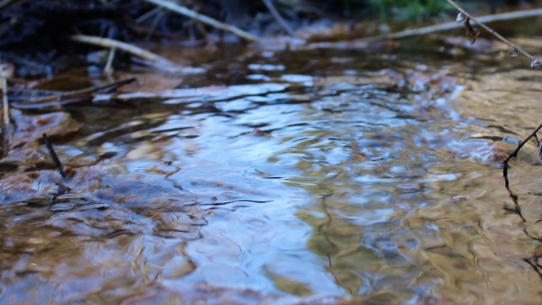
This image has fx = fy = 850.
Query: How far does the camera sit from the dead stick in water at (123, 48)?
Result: 128 cm
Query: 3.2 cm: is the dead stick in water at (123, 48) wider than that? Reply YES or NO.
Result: NO
